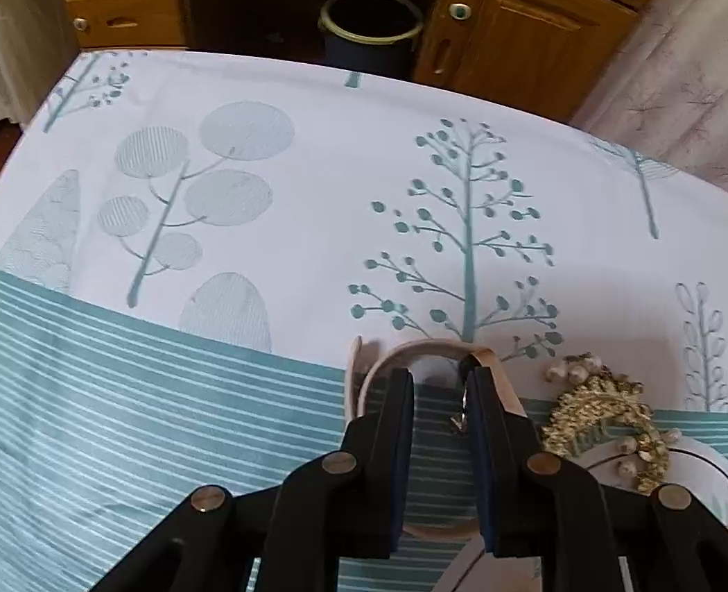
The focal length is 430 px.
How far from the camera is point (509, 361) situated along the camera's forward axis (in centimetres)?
15.4

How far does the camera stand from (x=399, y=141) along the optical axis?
0.604ft

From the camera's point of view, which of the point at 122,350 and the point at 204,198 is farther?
the point at 204,198

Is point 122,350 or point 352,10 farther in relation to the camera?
point 352,10

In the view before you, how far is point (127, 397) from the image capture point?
0.137m

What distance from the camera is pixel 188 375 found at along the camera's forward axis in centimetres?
14.2

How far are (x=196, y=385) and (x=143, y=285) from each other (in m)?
0.045

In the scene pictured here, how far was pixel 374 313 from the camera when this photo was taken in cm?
15.6

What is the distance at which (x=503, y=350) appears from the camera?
0.156m

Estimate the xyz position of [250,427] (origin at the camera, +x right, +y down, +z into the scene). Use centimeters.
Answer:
(-4.0, 4.5, 13.9)

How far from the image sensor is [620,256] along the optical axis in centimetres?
17.6

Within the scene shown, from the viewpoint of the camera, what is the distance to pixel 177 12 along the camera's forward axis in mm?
666

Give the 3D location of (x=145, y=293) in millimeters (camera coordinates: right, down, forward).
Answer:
(-85, 0, 151)

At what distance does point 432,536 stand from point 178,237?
0.477 feet

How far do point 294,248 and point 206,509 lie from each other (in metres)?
0.110

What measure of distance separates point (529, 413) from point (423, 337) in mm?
50

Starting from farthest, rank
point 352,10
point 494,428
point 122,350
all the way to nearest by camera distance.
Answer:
point 352,10, point 122,350, point 494,428
